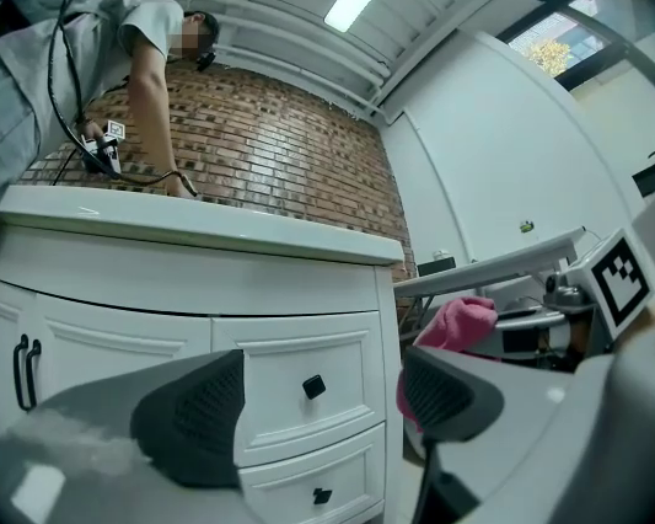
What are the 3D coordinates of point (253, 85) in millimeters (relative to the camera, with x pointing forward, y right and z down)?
(971, -530, -1289)

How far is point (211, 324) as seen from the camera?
0.688 ft

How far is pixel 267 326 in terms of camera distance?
0.242m

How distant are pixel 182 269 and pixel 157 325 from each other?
78 mm

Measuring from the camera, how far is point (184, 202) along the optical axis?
0.641 ft

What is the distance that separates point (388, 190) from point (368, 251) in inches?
49.65

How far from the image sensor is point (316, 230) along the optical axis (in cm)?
28.8

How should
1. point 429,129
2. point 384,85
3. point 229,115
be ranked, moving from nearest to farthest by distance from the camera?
1. point 229,115
2. point 429,129
3. point 384,85

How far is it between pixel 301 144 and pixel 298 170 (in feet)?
0.756

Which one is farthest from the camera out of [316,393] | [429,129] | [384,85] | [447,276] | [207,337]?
[384,85]

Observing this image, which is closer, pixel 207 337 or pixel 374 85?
pixel 207 337

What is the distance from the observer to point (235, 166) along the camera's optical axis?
2.578ft

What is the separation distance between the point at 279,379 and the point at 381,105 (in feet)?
7.693

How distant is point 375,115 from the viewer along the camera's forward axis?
1662 millimetres

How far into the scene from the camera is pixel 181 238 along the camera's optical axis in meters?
0.201

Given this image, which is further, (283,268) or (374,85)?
(374,85)

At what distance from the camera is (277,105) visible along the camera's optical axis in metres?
1.027

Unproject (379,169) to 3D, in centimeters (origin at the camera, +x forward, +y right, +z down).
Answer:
(139.5, 42.9, -75.8)

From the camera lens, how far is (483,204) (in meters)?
0.909

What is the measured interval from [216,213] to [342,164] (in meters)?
1.167

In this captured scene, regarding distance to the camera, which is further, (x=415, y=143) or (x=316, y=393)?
(x=415, y=143)

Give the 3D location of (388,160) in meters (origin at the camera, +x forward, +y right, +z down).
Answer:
(1.535, 0.574, -0.930)

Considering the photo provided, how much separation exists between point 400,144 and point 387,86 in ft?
2.299
